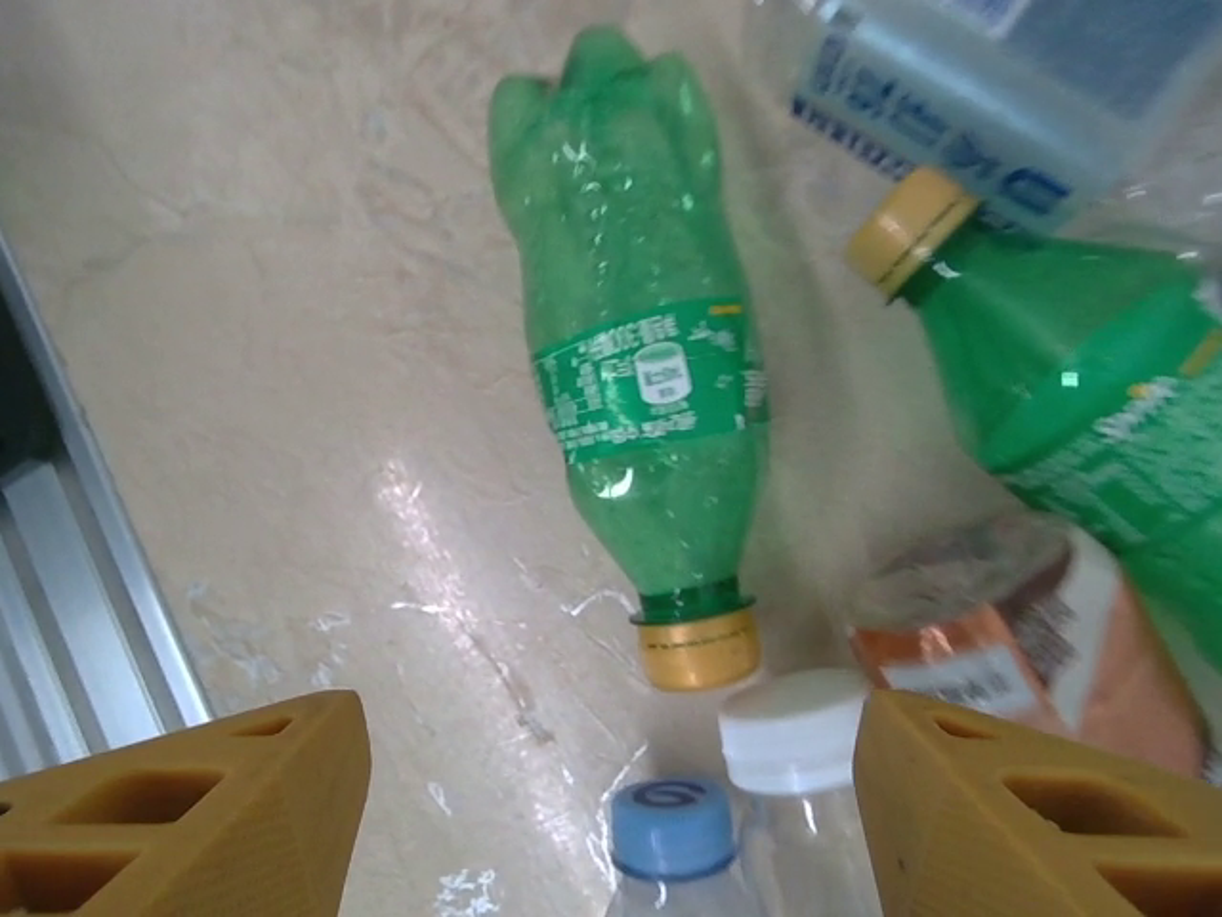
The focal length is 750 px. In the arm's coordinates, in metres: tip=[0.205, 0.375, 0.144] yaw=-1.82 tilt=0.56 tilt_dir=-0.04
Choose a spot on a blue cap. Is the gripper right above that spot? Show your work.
Blue cap: at (669, 831)
Going straight down, the gripper lands at: (660, 623)
Gap right in the picture ≈ 0.001 m
Gap up in the picture ≈ -0.052 m
Picture right, in the arm's axes = (cos(yaw), sin(yaw)) = (cos(-1.82), sin(-1.82)) = (-0.247, -0.969)
Picture up, in the arm's axes = (-sin(yaw), cos(yaw)) = (0.969, -0.247)
Move = gap right · picture right + gap up · picture up = 0.001 · (-0.247, -0.969) + (-0.052) · (0.969, -0.247) = (-0.051, 0.012) m
Goal = tip + move = (0.205, 0.375) + (-0.051, 0.012) = (0.154, 0.387) m
Distance to move = √((-0.051)² + 0.012²) = 0.052 m
Lined up (within 0.02 m)? 0.052 ≥ 0.02, so no
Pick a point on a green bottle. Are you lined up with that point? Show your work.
Green bottle: at (640, 383)
Going straight down, the gripper lands at: (660, 623)
Gap right in the picture ≈ -0.004 m
Gap up in the picture ≈ 0.055 m
Picture right, in the arm's axes = (cos(yaw), sin(yaw)) = (cos(-1.82), sin(-1.82)) = (-0.247, -0.969)
Picture up, in the arm's axes = (-sin(yaw), cos(yaw)) = (0.969, -0.247)
Move = gap right · picture right + gap up · picture up = -0.004 · (-0.247, -0.969) + 0.055 · (0.969, -0.247) = (0.054, -0.010) m
Goal = tip + move = (0.205, 0.375) + (0.054, -0.010) = (0.259, 0.365) m
Distance to move = √(0.054² + (-0.010)²) = 0.055 m
Lined up (within 0.02 m)? 0.055 ≥ 0.02, so no
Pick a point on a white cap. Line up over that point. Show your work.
White cap: at (802, 726)
Going straight down, the gripper lands at: (660, 623)
Gap right in the picture ≈ 0.032 m
Gap up in the picture ≈ -0.021 m
Picture right, in the arm's axes = (cos(yaw), sin(yaw)) = (cos(-1.82), sin(-1.82)) = (-0.247, -0.969)
Picture up, in the arm's axes = (-sin(yaw), cos(yaw)) = (0.969, -0.247)
Move = gap right · picture right + gap up · picture up = 0.032 · (-0.247, -0.969) + (-0.021) · (0.969, -0.247) = (-0.028, -0.026) m
Goal = tip + move = (0.205, 0.375) + (-0.028, -0.026) = (0.177, 0.349) m
Distance to move = √((-0.028)² + (-0.026)²) = 0.038 m
Lined up already (within 0.02 m)? 0.038 ≥ 0.02, so no
